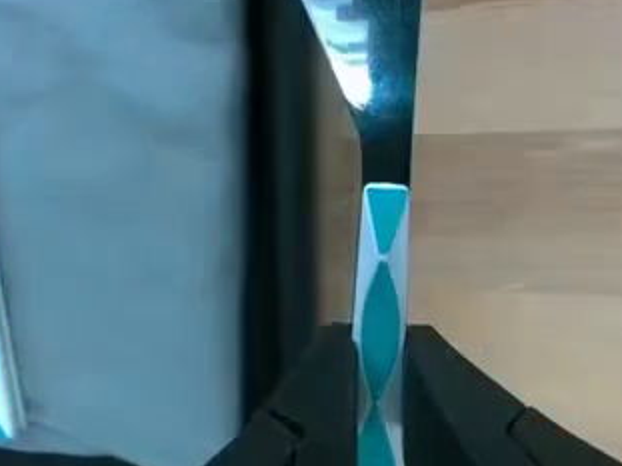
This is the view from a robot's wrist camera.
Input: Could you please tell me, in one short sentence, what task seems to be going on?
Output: The gripper seems to be handling a kitchen utensil above a wooden surface.
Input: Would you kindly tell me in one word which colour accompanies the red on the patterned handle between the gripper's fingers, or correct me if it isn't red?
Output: Teal
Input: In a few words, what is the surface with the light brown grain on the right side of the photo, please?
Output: A wooden tabletop or board
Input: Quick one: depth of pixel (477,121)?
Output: 0.165 meters
